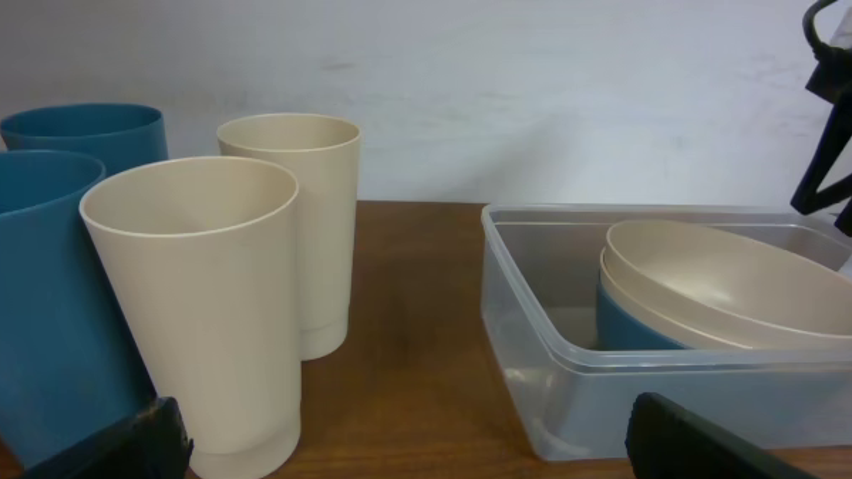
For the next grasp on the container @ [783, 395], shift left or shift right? right
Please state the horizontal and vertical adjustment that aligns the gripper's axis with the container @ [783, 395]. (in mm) right: 211 millimetres and down: 113 millimetres
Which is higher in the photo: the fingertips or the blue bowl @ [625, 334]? the blue bowl @ [625, 334]
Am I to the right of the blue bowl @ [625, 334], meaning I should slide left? nope
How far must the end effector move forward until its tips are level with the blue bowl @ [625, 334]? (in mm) ~192 millimetres
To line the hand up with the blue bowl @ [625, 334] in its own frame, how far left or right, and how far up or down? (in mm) right: 148 millimetres and down: 116 millimetres
